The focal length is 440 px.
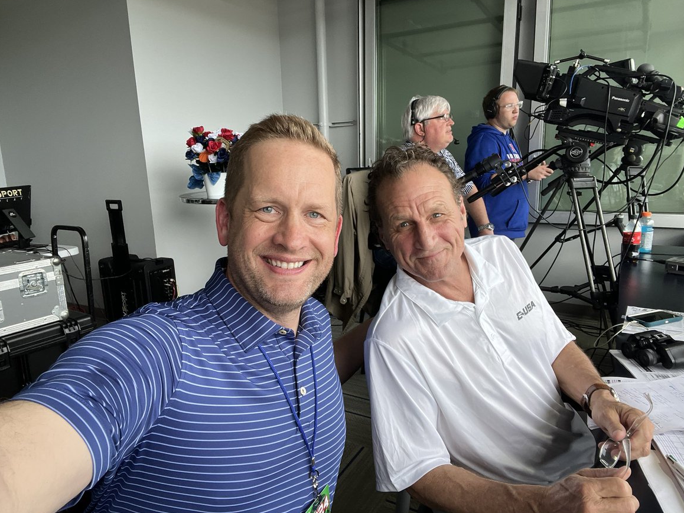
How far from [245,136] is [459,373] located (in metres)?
0.69

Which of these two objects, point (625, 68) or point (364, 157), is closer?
point (625, 68)

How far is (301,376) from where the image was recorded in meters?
0.80

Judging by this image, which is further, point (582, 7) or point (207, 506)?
point (582, 7)

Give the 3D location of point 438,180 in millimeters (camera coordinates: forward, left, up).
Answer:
(1144, -250, 195)

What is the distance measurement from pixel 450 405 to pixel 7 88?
4.55 meters

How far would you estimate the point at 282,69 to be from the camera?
4.67 metres

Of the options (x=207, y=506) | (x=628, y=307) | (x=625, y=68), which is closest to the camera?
(x=207, y=506)

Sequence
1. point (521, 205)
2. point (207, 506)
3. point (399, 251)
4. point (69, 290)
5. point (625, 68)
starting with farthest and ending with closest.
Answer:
1. point (69, 290)
2. point (521, 205)
3. point (625, 68)
4. point (399, 251)
5. point (207, 506)

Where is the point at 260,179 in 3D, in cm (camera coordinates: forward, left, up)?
(82, 15, 14)

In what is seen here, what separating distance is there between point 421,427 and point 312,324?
305 mm

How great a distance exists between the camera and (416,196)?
1.11 m

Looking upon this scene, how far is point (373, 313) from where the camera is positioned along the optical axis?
7.41 ft

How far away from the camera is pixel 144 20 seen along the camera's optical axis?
10.5ft

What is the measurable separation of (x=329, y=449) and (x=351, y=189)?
54.8 inches

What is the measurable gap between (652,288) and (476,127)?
1681 mm

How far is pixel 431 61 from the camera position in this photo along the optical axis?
3.95 metres

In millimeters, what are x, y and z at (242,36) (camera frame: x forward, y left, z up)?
(4156, 940, 2073)

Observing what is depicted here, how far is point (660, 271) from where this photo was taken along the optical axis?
76.2 inches

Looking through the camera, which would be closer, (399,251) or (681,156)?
(399,251)

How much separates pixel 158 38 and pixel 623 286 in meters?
3.44

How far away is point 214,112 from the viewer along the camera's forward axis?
387cm

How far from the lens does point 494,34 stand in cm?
370
